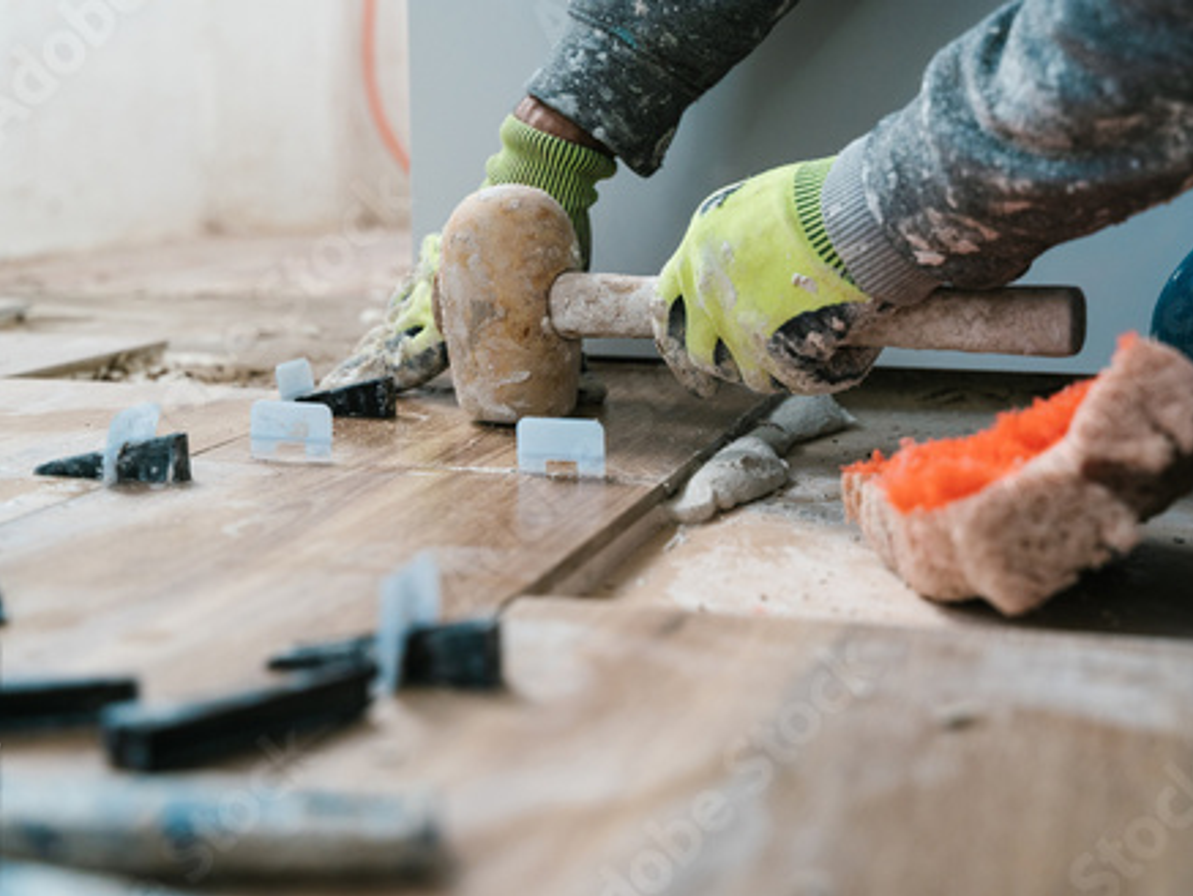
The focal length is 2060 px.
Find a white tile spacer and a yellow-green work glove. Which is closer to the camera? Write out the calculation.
White tile spacer: at (405, 613), depth: about 69.7 cm
Yellow-green work glove: at (413, 293), depth: about 111.8 cm
Compare the depths: 69.7 < 111.8
Closer to the camera: white tile spacer
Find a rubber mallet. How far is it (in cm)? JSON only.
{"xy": [561, 310], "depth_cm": 100.3}
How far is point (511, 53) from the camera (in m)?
1.182
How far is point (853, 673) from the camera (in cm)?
69.3
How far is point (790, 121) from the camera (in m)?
1.142
